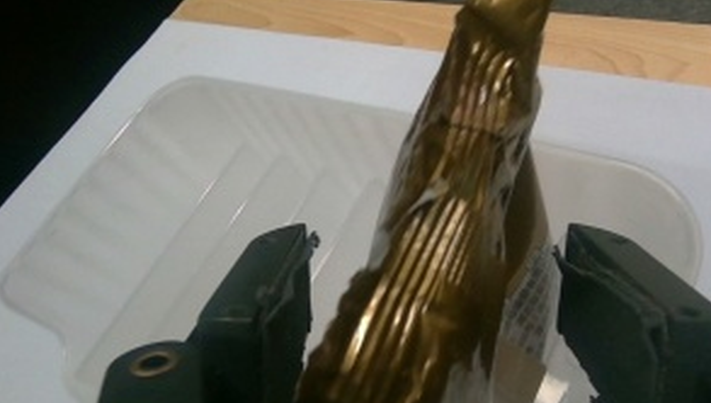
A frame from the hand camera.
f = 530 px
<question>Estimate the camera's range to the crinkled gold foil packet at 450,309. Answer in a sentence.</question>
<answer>It's about 2.5 in away.</answer>
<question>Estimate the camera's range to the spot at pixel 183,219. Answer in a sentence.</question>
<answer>It's about 10.5 in away.</answer>
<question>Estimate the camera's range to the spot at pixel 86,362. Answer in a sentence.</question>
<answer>It's about 9.1 in away.</answer>
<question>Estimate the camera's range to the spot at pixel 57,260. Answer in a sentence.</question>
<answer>It's about 9.4 in away.</answer>
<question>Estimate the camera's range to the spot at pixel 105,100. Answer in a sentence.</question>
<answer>It's about 18.7 in away.</answer>
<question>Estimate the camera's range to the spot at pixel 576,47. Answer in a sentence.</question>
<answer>It's about 12.3 in away.</answer>
